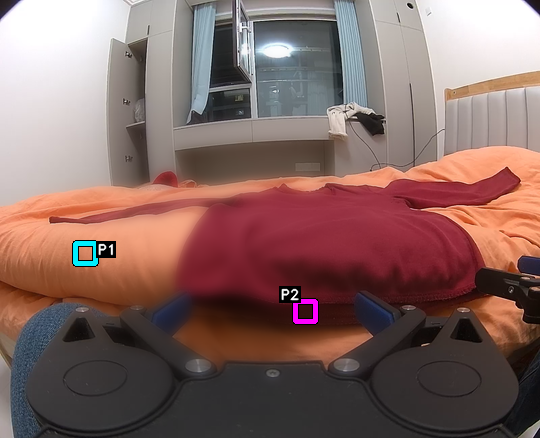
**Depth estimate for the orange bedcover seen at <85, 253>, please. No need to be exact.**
0.3 m.

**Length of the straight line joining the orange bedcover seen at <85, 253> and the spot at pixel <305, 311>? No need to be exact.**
0.3 m.

